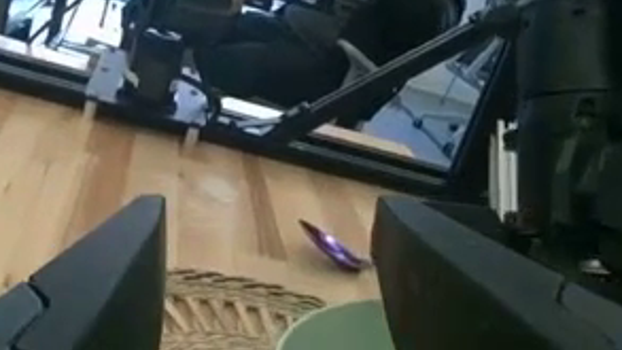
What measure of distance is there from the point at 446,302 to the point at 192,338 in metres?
0.350

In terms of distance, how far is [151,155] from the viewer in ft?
2.209

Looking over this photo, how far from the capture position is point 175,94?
74.8 centimetres

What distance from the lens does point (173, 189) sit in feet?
2.018

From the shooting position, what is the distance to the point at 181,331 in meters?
0.419

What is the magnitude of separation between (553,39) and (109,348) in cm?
30.3

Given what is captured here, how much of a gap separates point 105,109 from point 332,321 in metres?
0.457

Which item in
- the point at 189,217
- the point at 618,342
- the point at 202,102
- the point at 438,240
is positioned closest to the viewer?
the point at 618,342

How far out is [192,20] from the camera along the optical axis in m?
0.662

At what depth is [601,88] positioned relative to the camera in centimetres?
31.9

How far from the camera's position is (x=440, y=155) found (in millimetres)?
912

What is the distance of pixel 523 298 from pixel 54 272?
0.165 feet

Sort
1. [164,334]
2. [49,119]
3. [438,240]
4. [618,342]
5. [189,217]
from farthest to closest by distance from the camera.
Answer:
[49,119], [189,217], [164,334], [438,240], [618,342]

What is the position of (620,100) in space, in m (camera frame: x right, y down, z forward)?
(0.133, -0.033, 0.319)

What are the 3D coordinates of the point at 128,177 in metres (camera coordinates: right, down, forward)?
(-0.166, 0.002, 0.611)

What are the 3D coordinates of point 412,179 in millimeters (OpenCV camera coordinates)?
(116, 3, 843)

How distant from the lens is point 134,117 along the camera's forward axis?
71.8cm

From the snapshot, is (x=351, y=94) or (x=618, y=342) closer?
(x=618, y=342)

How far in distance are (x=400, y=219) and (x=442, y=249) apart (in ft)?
0.040

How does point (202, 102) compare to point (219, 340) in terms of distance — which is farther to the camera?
point (202, 102)

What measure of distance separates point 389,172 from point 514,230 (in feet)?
1.637

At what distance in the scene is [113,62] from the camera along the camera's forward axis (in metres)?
0.705

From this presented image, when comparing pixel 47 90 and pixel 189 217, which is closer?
pixel 189 217
